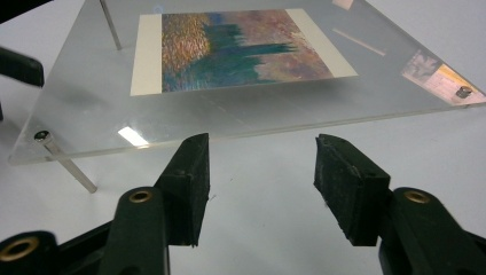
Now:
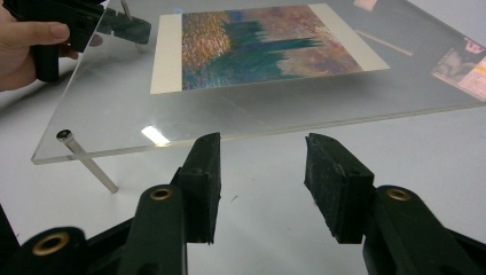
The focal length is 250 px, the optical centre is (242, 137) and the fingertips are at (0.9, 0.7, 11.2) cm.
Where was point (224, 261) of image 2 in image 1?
[206, 261]
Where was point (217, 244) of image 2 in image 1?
[200, 246]
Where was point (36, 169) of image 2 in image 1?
[11, 170]
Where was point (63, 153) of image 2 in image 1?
[41, 154]
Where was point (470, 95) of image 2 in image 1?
[434, 95]
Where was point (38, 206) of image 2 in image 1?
[11, 209]
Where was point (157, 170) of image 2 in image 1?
[138, 170]
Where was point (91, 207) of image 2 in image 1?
[68, 208]
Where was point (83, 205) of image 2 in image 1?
[60, 206]
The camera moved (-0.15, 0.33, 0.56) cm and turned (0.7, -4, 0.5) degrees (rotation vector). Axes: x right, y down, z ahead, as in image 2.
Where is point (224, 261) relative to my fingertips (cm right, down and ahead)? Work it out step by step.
Match in image 1: (206, 261)
Lens distortion: small
Corrected for the turn = (206, 261) rotated by (-0.7, 4, -0.5) degrees = (225, 264)
Shift in y = 264 - 261 = 3 px, too small to triangulate
Depth: about 14.7 cm
Right of the camera = (x - centre x) * depth / focal length = (224 - 242) * 14.7 / 250 = -1.1 cm
Down from the camera = (y - centre y) * depth / focal length = (261 - 137) * 14.7 / 250 = 7.3 cm
Offset = (right, down, depth) - fingertips = (-1.1, 7.3, 14.7) - (0.9, 0.7, 11.2) = (-2.0, 6.6, 3.5) cm
Would the fingertips close on that exact spot? no
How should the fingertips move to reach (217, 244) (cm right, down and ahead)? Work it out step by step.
Match in image 1: (200, 246)
Lens distortion: small
Corrected for the turn = (200, 246) rotated by (-0.7, 4, -0.5) degrees = (219, 249)
Shift in y = 249 - 244 = 5 px, too small to triangulate
Depth: about 15.5 cm
Right of the camera = (x - centre x) * depth / focal length = (217 - 242) * 15.5 / 250 = -1.6 cm
Down from the camera = (y - centre y) * depth / focal length = (244 - 137) * 15.5 / 250 = 6.6 cm
Offset = (right, down, depth) - fingertips = (-1.6, 6.6, 15.5) - (0.9, 0.7, 11.2) = (-2.5, 5.9, 4.3) cm
Would the fingertips close on that exact spot? no
